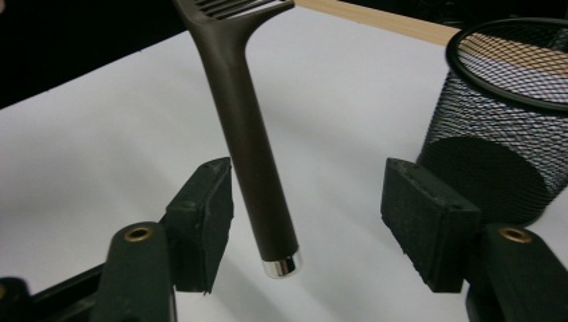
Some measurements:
Depth-wise, which is further back, the spot at pixel column 245, row 19 or the spot at pixel column 442, row 197?
A) the spot at pixel column 442, row 197
B) the spot at pixel column 245, row 19
Answer:
B)
How far into the scene is the spot at pixel column 236, row 44, counting from the camera?
A) 24 cm
B) 5 cm
C) 11 cm
D) 50 cm
Answer:
C)
Based on this photo, what's the distance between the spot at pixel column 130, row 133 and the spot at pixel column 245, row 19?
A) 11 cm
B) 23 cm
Answer:
B)
